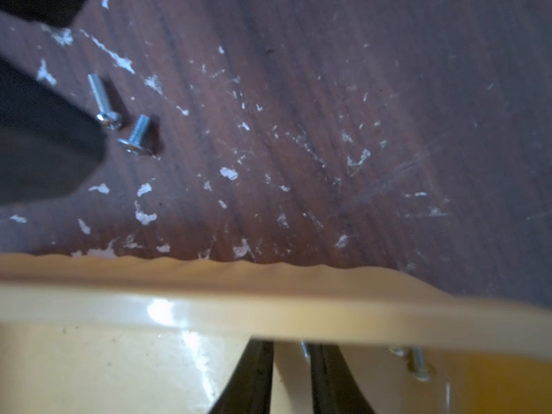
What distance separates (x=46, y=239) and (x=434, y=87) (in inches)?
7.11

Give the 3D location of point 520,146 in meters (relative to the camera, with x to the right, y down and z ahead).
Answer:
(0.098, -0.023, 0.088)

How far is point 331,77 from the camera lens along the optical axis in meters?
0.096

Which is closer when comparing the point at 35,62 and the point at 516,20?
the point at 516,20

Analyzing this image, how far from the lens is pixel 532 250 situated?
0.289 ft

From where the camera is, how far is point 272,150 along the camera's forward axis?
9.9 cm

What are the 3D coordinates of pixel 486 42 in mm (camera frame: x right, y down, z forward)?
(85, -62, 89)

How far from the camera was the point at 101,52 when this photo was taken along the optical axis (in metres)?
0.107

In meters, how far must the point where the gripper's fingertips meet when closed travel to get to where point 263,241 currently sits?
0.037

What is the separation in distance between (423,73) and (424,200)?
0.159ft

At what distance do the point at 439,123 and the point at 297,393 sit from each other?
12.0 cm

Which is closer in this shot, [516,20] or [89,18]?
[516,20]

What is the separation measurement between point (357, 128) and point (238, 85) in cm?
5.3

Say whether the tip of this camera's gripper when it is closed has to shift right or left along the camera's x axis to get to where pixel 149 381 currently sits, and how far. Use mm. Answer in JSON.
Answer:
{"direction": "left", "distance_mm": 60}

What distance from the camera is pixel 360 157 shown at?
9.5cm

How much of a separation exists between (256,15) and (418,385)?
0.519 feet

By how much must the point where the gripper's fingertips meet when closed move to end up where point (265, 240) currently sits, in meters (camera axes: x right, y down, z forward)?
(-0.010, -0.036, 0.004)

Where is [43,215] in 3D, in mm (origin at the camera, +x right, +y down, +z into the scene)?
(-106, 3, 111)

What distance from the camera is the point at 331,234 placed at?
9.7cm

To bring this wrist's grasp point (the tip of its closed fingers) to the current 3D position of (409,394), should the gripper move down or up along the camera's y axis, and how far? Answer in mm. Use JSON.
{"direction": "down", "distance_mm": 22}

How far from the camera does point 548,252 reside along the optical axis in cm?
8.7

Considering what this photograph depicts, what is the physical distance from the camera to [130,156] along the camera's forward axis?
0.106 metres

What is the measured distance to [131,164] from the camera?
0.348 feet
